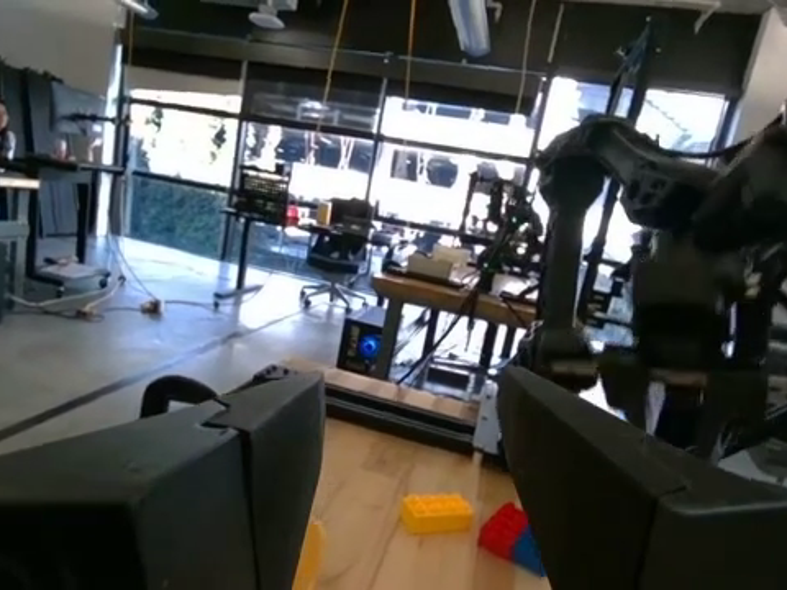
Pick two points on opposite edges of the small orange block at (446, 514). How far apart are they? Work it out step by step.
True size ≈ 6.9 cm
Endpoints: (402, 514), (473, 514)
Apparent size = 473 - 402 = 71 px
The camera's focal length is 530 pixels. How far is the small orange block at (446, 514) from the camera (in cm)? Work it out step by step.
Distance = focal length · true size / apparent size = 530 · 6.9 / 71 = 51.5 cm
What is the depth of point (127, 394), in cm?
246.2
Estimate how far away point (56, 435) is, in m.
2.023
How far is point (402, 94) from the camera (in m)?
4.457
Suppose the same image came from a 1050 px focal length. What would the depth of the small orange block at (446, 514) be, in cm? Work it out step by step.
Distance = focal length · true size / apparent size = 1050 · 6.9 / 71 = 102.0 cm
